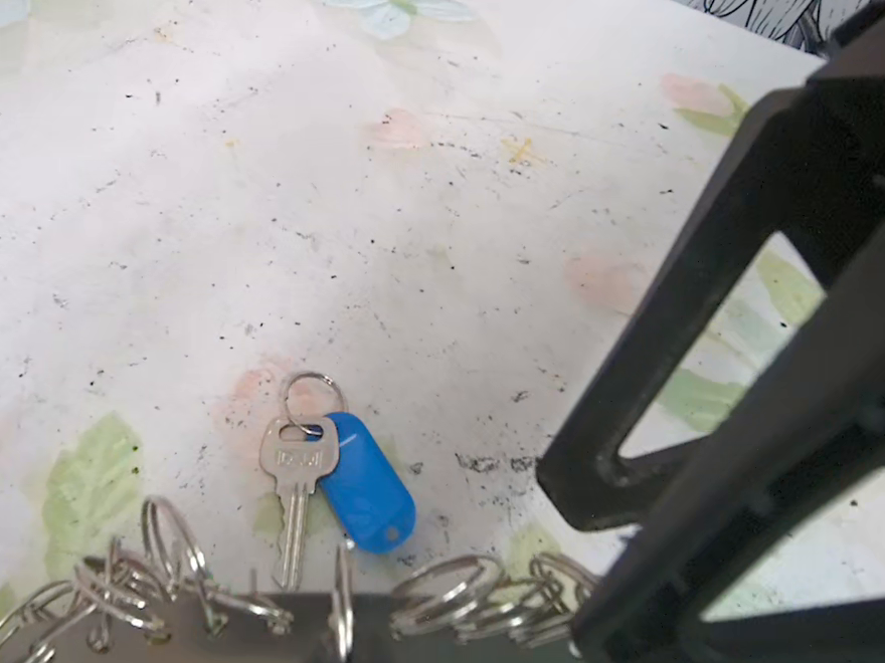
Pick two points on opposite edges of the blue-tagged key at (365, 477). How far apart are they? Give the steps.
True span: about 2.2 cm
Edge pixels: (328, 502), (389, 463)
Apparent span = sqrt((389 - 328)^2 + (502 - 463)^2) = 72 px
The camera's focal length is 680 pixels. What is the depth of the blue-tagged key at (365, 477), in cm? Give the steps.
Distance from the camera = focal length * true span / apparent span = 680 * 2.2 / 72 = 20.8 cm
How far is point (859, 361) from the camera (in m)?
0.07
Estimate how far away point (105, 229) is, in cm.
28.3
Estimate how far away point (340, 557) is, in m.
0.20
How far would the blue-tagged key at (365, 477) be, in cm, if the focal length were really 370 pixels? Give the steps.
Distance from the camera = focal length * true span / apparent span = 370 * 2.2 / 72 = 11.3 cm
